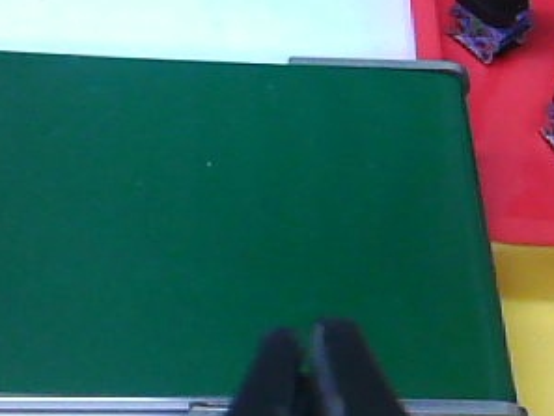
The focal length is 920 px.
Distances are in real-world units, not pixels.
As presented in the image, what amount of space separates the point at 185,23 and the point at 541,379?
10.17 inches

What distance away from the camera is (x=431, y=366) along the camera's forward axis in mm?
317

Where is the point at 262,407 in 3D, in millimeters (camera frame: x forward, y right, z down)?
(92, -1, 19)

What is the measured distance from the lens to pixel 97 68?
380 millimetres

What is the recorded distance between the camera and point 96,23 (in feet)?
1.607

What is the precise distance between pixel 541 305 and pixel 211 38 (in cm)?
21.9

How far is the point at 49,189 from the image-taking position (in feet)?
1.137

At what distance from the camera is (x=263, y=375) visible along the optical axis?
98 mm

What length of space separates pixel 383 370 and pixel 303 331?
30 mm

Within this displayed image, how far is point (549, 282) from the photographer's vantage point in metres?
0.403

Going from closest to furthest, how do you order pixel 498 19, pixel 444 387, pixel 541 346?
pixel 444 387 < pixel 541 346 < pixel 498 19

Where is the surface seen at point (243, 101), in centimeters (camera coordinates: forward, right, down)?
(37.7, -1.4, -4.4)

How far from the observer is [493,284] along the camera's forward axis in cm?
33.7

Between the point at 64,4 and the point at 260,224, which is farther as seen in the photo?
the point at 64,4

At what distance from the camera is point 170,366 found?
311 mm

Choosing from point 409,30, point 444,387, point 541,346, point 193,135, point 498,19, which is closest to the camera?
point 444,387

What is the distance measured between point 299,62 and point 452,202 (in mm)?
91

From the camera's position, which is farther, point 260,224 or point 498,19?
point 498,19

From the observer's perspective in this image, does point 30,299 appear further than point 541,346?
No

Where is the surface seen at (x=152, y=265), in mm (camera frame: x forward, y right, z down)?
(332, -45, 20)

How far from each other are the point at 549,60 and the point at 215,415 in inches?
11.40

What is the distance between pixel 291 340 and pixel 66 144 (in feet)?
0.876

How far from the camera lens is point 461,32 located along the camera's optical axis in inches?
19.15
